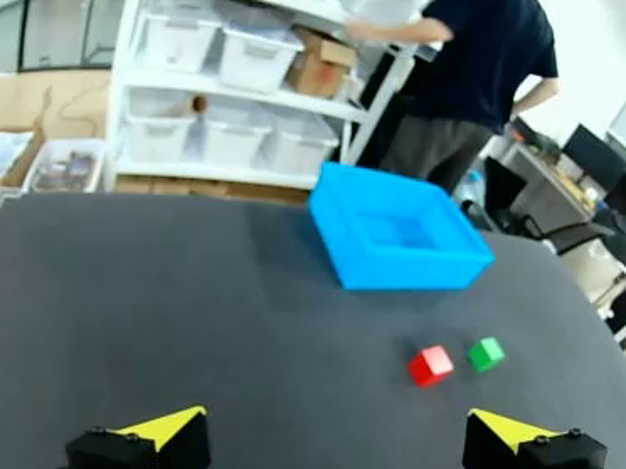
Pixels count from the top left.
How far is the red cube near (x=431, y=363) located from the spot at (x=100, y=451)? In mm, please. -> roughly 324 millimeters
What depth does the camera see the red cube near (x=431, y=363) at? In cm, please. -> It's 32.4 centimeters away.
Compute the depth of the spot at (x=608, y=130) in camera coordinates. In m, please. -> Roughly 2.565 meters.
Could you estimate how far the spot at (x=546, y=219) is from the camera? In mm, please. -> 2478 millimeters.
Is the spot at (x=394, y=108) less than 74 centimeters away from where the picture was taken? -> No.
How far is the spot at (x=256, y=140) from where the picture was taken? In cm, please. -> Estimated at 151.1 centimeters.
